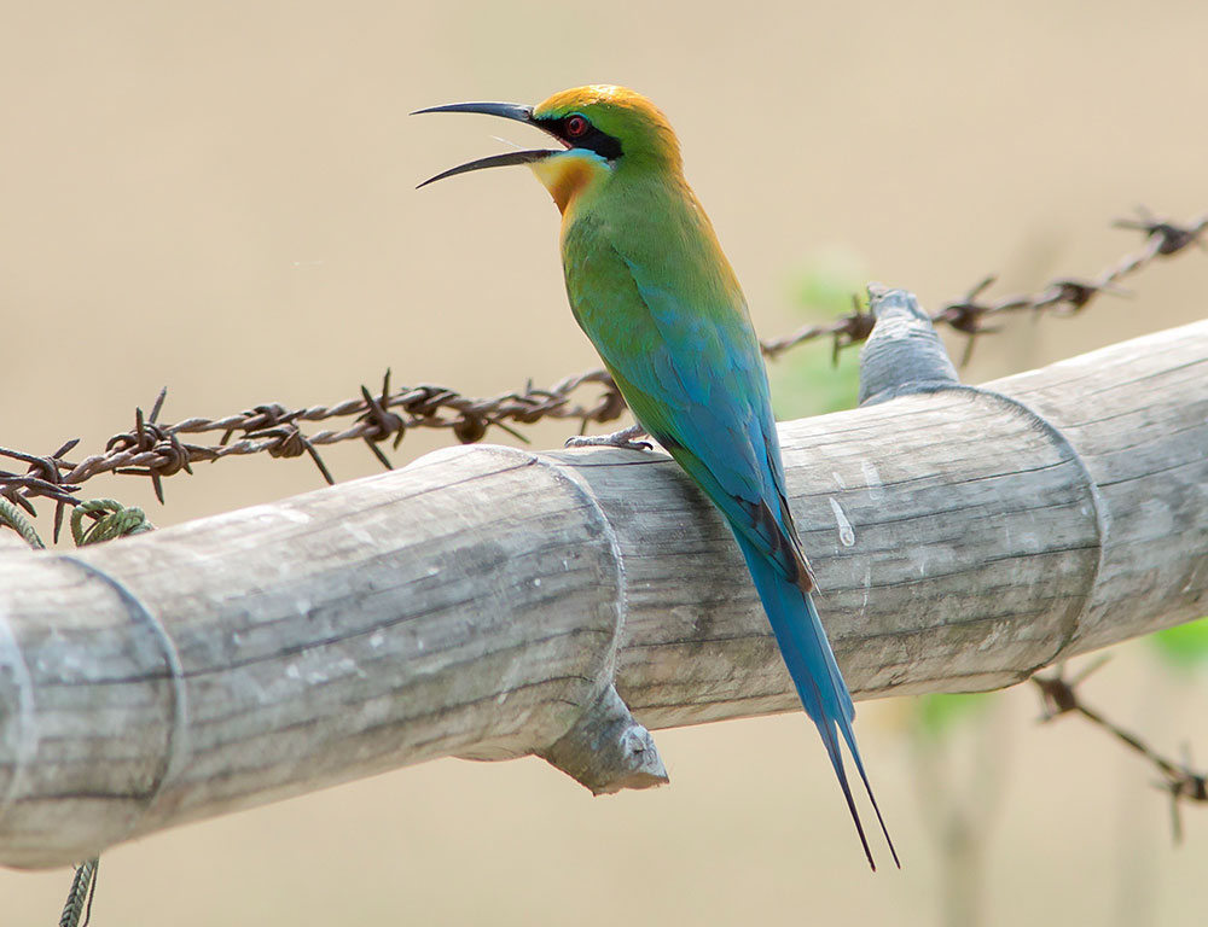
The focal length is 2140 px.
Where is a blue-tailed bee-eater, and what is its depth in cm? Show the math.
Position in the image: (680, 351)
Endpoints: (565, 92), (892, 852)
Size in the image = √((892 − 565)² + (852 − 92)²) = 827 px
Real size ≈ 24.0 cm
Distance from the camera = focal length × real size ÷ size in the image = 2140 × 24.0 ÷ 827 = 62.1 cm
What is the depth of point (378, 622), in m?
0.44
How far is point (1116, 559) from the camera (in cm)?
56.1
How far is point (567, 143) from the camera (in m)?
0.68
